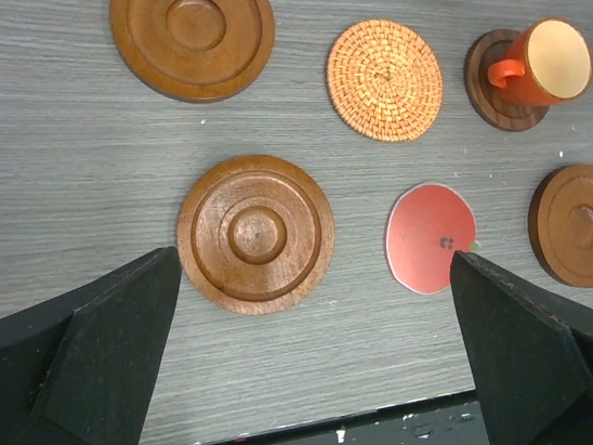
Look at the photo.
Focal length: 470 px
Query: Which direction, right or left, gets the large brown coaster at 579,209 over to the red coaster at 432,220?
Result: left
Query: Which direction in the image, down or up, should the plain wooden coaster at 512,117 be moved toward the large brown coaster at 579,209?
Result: down
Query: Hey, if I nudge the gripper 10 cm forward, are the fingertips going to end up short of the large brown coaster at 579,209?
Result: yes
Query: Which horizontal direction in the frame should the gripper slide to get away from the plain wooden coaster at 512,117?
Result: left
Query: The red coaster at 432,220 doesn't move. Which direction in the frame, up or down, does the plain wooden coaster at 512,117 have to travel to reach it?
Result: down
